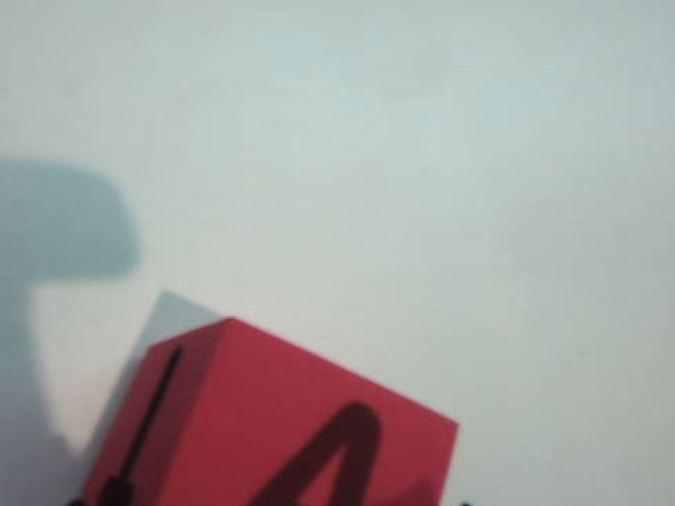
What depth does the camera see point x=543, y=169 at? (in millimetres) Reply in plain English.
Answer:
Point x=543, y=169 sits 196 mm from the camera.
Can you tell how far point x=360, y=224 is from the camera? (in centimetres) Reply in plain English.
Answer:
Seen from the camera, point x=360, y=224 lies at a depth of 16.9 cm.
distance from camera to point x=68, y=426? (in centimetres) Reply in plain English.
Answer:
Point x=68, y=426 sits 13.5 cm from the camera.
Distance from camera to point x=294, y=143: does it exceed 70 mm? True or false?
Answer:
True.
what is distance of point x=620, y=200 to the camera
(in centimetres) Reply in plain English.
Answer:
The estimated depth of point x=620, y=200 from the camera is 20.6 cm.
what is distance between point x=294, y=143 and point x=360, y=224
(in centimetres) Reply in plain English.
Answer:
The straight-line distance between point x=294, y=143 and point x=360, y=224 is 2.8 cm.
